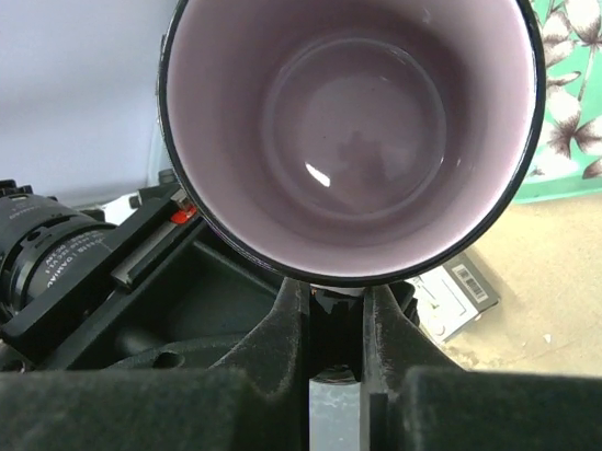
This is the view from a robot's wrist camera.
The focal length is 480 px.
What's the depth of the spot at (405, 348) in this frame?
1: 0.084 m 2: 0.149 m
1
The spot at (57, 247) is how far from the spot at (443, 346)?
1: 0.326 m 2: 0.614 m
1
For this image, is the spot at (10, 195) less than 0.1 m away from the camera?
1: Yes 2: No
2
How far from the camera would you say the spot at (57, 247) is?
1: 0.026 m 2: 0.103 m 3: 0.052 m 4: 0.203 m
4
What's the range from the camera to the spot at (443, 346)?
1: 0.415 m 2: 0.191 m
1
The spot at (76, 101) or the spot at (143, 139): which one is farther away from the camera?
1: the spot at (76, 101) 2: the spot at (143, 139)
2
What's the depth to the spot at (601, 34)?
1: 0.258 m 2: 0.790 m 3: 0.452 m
1
